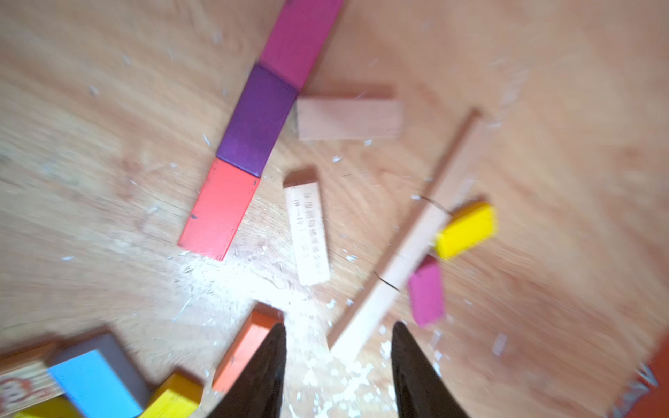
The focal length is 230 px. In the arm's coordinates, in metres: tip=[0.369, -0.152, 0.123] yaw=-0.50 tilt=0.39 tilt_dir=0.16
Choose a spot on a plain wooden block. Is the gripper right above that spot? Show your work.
Plain wooden block: pixel (328, 118)
Going straight down, the gripper lands at: (300, 240)
Error right in the image ≈ 0.023 m
Error up in the image ≈ 0.087 m
Image right, in the arm's axes = (cos(yaw), sin(yaw)) = (cos(-0.50), sin(-0.50)) = (0.878, -0.479)
Image up, in the arm's axes = (-sin(yaw), cos(yaw)) = (0.479, 0.878)
Move = error right * image right + error up * image up = 0.023 * (0.878, -0.479) + 0.087 * (0.479, 0.878) = (0.062, 0.065) m
Target = tip + move = (0.369, -0.152) + (0.062, 0.065) = (0.431, -0.087) m
Distance to move = sqrt(0.062^2 + 0.065^2) = 0.090 m
Lined up (within 0.02 m)? 0.090 >= 0.02, so no
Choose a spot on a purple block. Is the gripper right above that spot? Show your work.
Purple block: pixel (266, 102)
Going straight down, the gripper lands at: (300, 240)
Error right in the image ≈ -0.019 m
Error up in the image ≈ 0.096 m
Image right, in the arm's axes = (cos(yaw), sin(yaw)) = (cos(-0.50), sin(-0.50)) = (0.878, -0.479)
Image up, in the arm's axes = (-sin(yaw), cos(yaw)) = (0.479, 0.878)
Move = error right * image right + error up * image up = -0.019 * (0.878, -0.479) + 0.096 * (0.479, 0.878) = (0.029, 0.093) m
Target = tip + move = (0.369, -0.152) + (0.029, 0.093) = (0.398, -0.059) m
Distance to move = sqrt(0.029^2 + 0.093^2) = 0.097 m
Lined up (within 0.02 m)? 0.097 >= 0.02, so no
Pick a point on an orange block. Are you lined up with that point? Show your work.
Orange block: pixel (228, 189)
Going straight down, the gripper lands at: (300, 240)
Error right in the image ≈ -0.047 m
Error up in the image ≈ 0.044 m
Image right, in the arm's axes = (cos(yaw), sin(yaw)) = (cos(-0.50), sin(-0.50)) = (0.878, -0.479)
Image up, in the arm's axes = (-sin(yaw), cos(yaw)) = (0.479, 0.878)
Move = error right * image right + error up * image up = -0.047 * (0.878, -0.479) + 0.044 * (0.479, 0.878) = (-0.020, 0.061) m
Target = tip + move = (0.369, -0.152) + (-0.020, 0.061) = (0.349, -0.091) m
Distance to move = sqrt((-0.020)^2 + 0.061^2) = 0.064 m
Lined up (within 0.02 m)? 0.064 >= 0.02, so no
